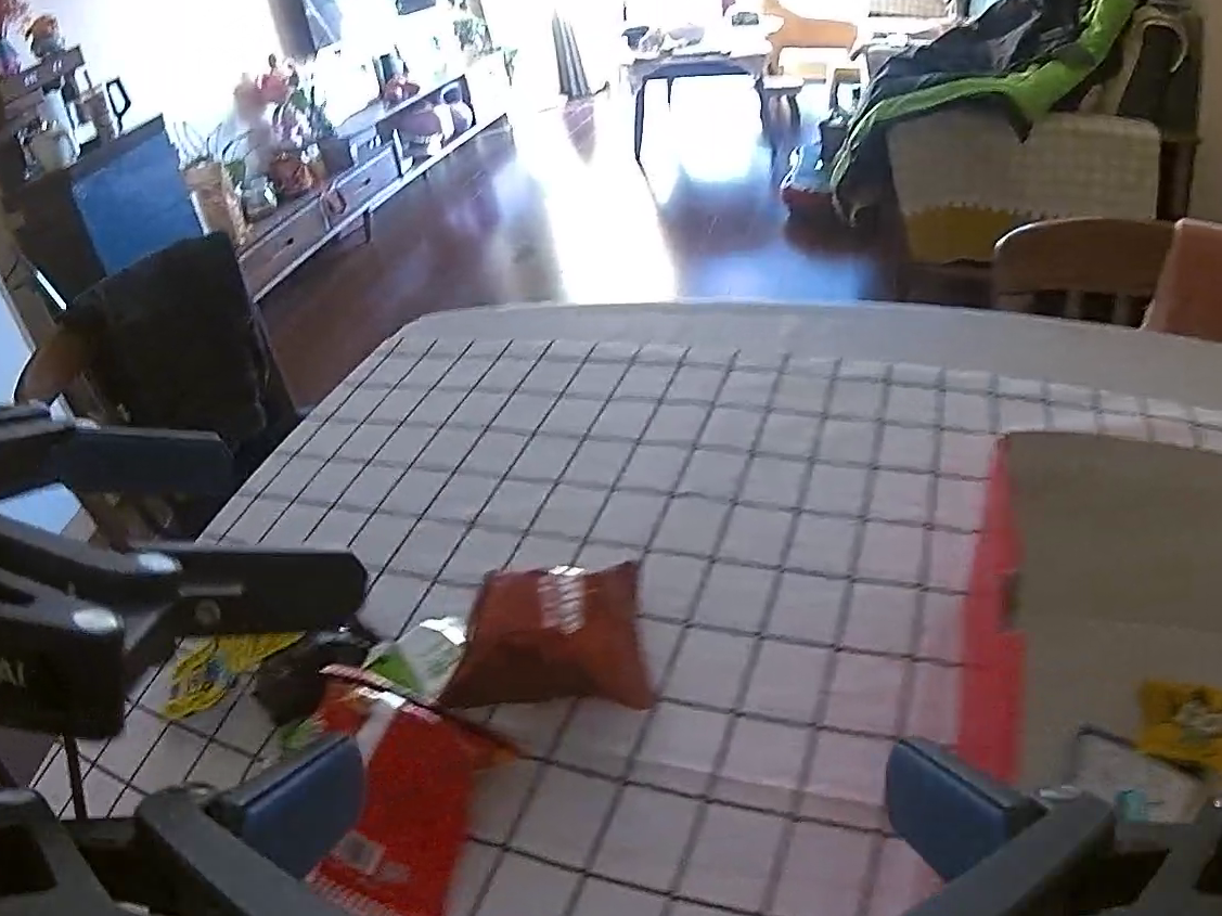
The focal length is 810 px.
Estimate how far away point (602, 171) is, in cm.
328.9
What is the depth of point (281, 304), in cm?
273.6
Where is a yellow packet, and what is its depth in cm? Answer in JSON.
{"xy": [1188, 712], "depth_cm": 29.0}
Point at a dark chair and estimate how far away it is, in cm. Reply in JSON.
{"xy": [180, 338], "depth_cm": 104.2}
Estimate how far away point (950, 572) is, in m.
0.405
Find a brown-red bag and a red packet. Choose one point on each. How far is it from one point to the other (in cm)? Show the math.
Brown-red bag: at (565, 636), depth ≈ 35.1 cm
Red packet: at (402, 794), depth ≈ 32.3 cm
Difference in the image plane ≈ 9.4 cm
Depth difference = 35.1 - 32.3 = 2.8 cm
Straight-line distance = √(difference in the image plane² + depth difference²) = √(9.4² + 2.8²) = 9.8 cm
